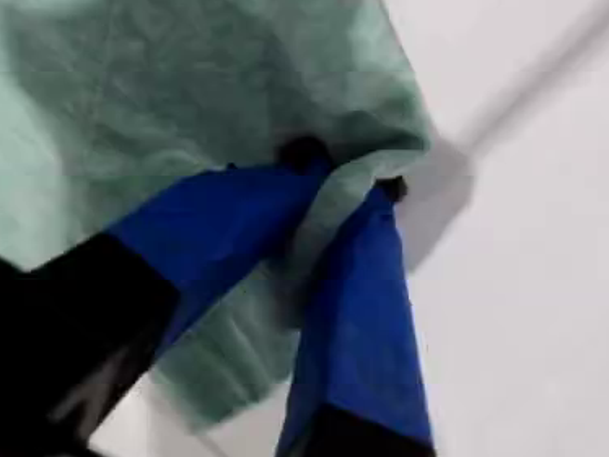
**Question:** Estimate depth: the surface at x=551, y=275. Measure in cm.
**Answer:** 16.5 centimeters

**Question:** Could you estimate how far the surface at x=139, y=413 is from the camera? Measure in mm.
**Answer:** 223 millimeters

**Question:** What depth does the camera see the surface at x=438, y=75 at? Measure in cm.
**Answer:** 14.8 centimeters

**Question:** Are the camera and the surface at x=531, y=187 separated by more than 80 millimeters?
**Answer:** Yes

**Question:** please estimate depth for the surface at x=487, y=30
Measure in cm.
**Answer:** 14.1 centimeters

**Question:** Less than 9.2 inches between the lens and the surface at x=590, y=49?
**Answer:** Yes

